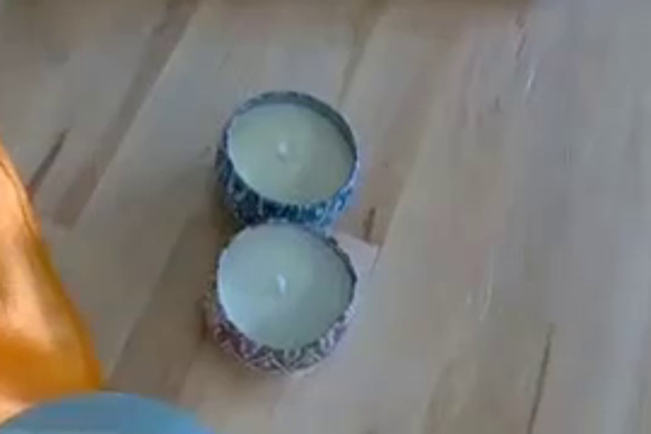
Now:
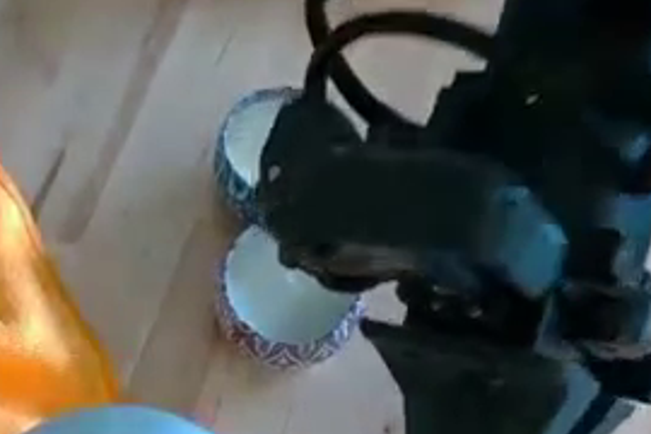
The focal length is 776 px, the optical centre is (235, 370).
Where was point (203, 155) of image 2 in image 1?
[205, 152]
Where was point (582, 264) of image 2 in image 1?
moved
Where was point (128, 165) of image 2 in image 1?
[129, 154]
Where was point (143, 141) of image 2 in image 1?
[145, 132]
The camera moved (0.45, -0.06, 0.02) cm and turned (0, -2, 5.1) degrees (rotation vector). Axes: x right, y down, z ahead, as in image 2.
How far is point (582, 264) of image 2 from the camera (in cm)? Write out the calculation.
Same point in image 1: it moved, so can't triangulate
Estimated depth ≈ 18.7 cm
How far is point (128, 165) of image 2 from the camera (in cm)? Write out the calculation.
Same point in image 1: (129, 154)
Lens distortion: small
Corrected for the turn = (129, 154) rotated by (0, 2, -5.1) degrees = (138, 164)
Disparity in x = 138 - 128 = 10 px
Pixels from centre = 138 - 235 = -97 px
Depth = (focal length · move right - pixels from centre · move ahead) / disparity = (776 · 0.45 - (-97) · 0.02) / 10 = (349.2 - (-1.94)) / 10 = 351.14 / 10 = 35.1 cm
